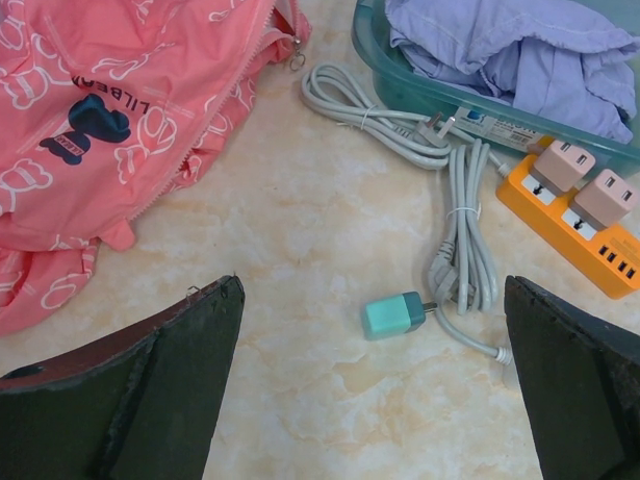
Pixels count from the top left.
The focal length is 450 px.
How far are the pincers' tips from the plug at pixel (393, 316)?
20.8 centimetres

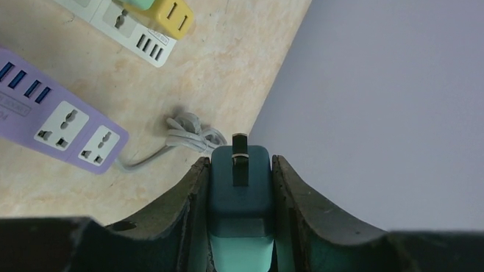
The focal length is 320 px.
How far are the pincers' tips from the plug at pixel (167, 18)?
12.3 centimetres

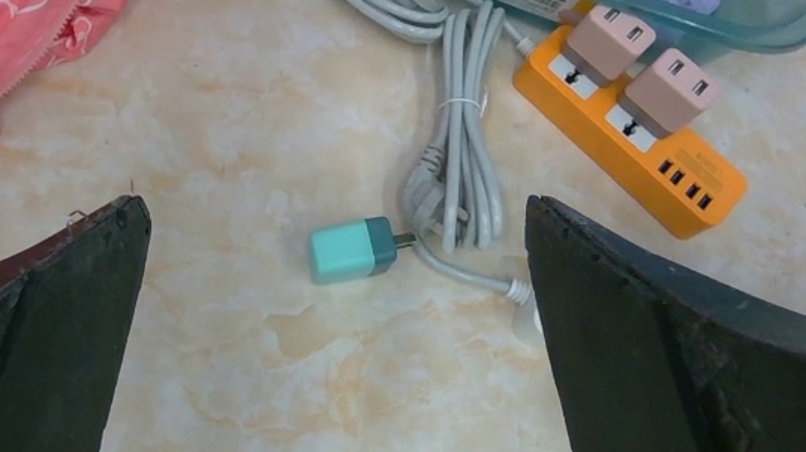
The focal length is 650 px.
How far are the pincers' tips from the small teal plug at pixel (354, 249)?
20.9 centimetres

